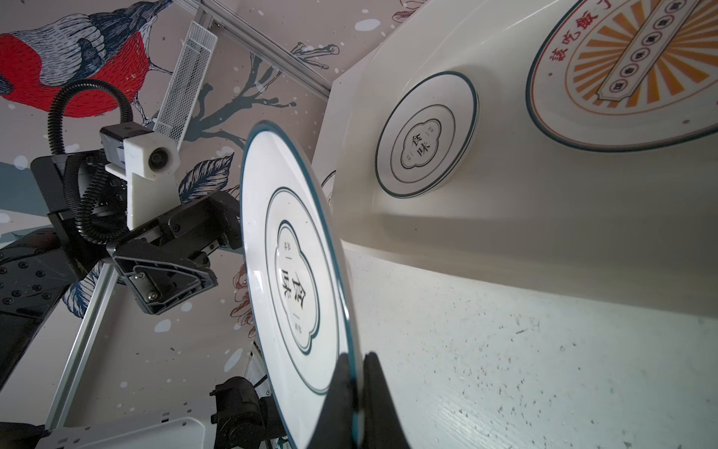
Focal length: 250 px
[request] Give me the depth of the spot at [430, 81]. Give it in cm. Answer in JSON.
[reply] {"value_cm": 38.1}
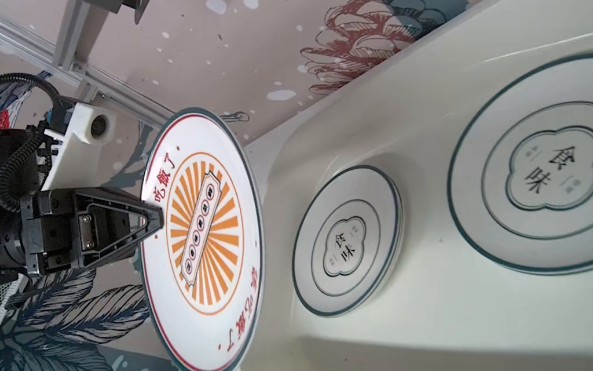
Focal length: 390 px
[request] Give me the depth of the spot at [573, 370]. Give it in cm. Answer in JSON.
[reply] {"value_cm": 27.1}
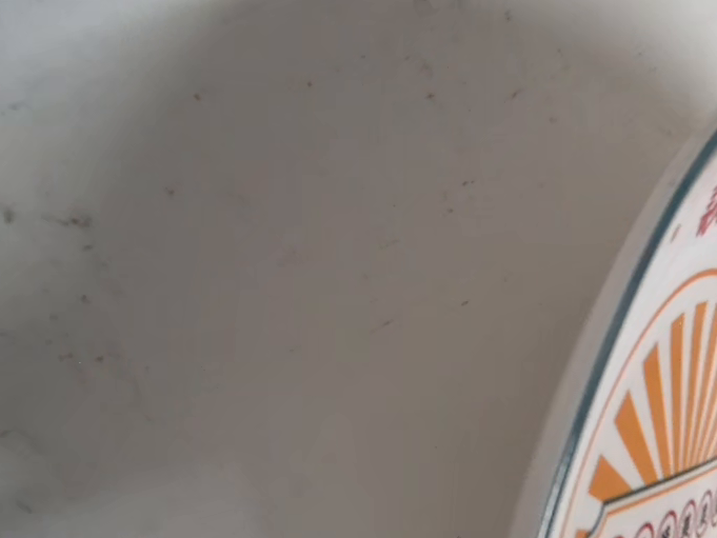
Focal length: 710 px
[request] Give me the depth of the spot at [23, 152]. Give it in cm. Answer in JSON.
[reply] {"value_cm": 10.9}
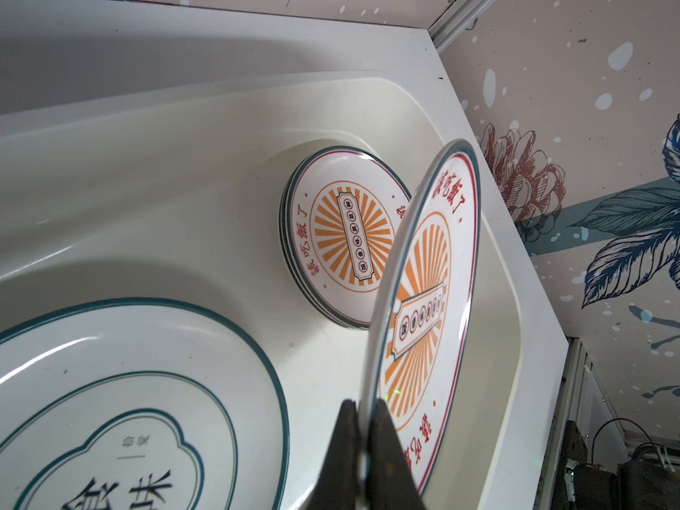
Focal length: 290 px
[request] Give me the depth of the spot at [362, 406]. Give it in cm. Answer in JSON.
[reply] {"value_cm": 8.2}
